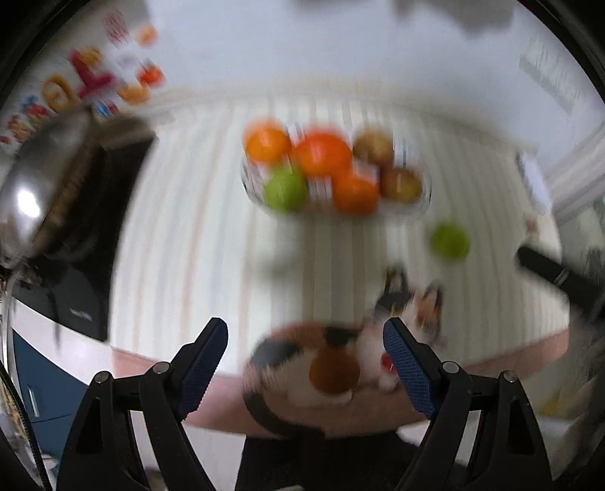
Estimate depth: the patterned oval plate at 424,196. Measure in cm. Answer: I'd say 30.2 cm.
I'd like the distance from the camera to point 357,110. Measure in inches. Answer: Depth: 15.0 in.
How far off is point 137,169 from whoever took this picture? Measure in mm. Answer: About 331 mm.
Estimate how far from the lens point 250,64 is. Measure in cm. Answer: Somewhere near 30.3 cm.
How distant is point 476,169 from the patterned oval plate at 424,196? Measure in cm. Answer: Best guess: 21.1 cm.
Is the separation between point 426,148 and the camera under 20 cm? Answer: no
